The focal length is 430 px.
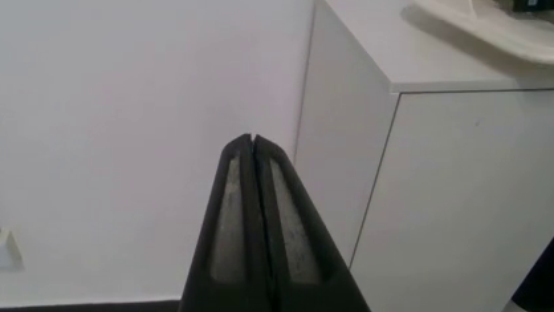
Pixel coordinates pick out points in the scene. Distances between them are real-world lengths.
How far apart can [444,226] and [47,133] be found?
1.885ft

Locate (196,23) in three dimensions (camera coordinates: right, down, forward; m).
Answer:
(-0.112, -0.182, 0.594)

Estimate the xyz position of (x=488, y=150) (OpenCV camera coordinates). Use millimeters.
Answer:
(194, -4, 436)

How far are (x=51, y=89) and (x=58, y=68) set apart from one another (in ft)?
0.126

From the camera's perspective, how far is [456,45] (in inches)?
17.65

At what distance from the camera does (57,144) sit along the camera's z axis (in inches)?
26.13

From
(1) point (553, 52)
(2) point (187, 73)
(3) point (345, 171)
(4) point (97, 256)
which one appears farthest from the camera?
(4) point (97, 256)

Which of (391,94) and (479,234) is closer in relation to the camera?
(391,94)

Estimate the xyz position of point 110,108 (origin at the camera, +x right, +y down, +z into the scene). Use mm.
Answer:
(-257, -74, 645)

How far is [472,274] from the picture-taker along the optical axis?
567 mm

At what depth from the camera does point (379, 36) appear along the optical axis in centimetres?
46.2

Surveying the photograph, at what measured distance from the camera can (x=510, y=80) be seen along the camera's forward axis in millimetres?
395

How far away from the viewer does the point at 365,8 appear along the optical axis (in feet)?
1.753

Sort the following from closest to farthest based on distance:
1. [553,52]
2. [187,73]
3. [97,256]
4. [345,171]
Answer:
[553,52], [345,171], [187,73], [97,256]

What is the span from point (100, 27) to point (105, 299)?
2.010 ft

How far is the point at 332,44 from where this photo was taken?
0.540 metres

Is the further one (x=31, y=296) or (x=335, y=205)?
(x=31, y=296)

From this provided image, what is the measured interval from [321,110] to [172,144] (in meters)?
0.256

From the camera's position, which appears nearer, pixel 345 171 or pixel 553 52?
pixel 553 52

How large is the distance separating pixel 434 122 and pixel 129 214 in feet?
1.867

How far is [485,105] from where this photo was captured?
40.4 centimetres

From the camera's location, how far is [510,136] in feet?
1.417

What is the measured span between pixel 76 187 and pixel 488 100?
62.6cm
